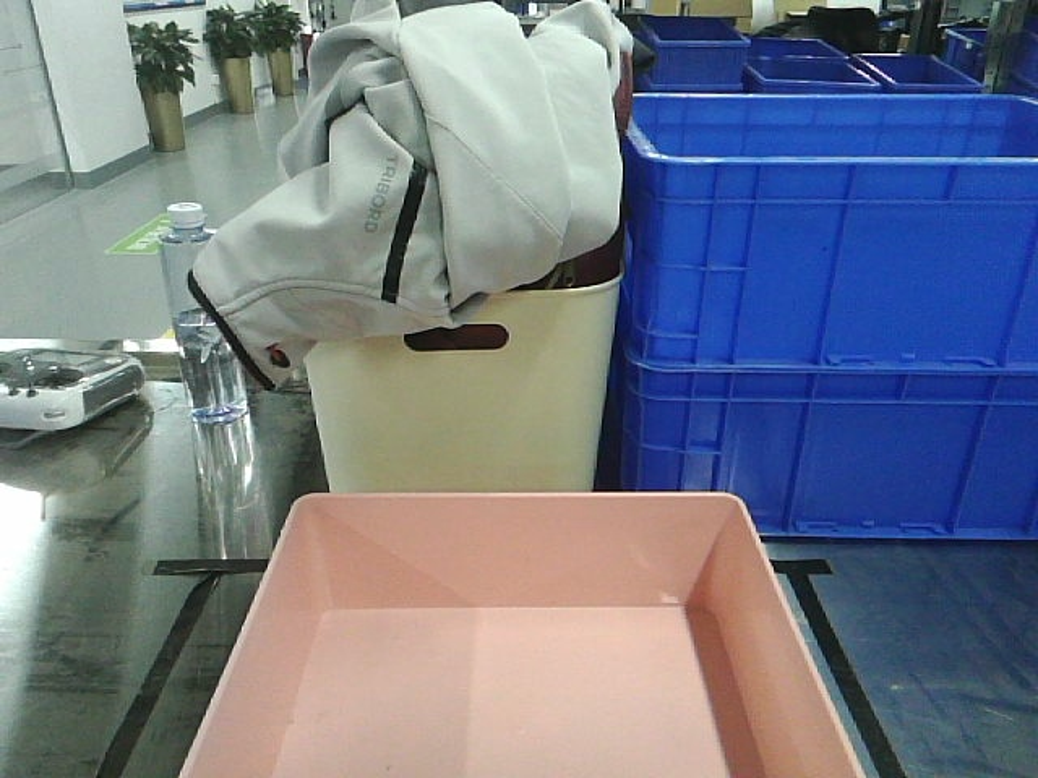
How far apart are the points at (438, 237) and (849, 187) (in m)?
0.300
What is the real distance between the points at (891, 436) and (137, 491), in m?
0.683
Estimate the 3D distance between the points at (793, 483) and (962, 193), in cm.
25.6
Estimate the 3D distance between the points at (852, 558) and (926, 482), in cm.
8.8
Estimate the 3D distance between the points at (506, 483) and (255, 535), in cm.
23.3
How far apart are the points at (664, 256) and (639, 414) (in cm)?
13.9
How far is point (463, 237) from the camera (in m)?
0.467
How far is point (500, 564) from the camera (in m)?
0.595
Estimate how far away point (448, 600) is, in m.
0.609
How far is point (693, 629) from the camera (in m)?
0.594
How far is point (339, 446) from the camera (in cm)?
63.9
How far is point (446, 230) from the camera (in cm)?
46.5
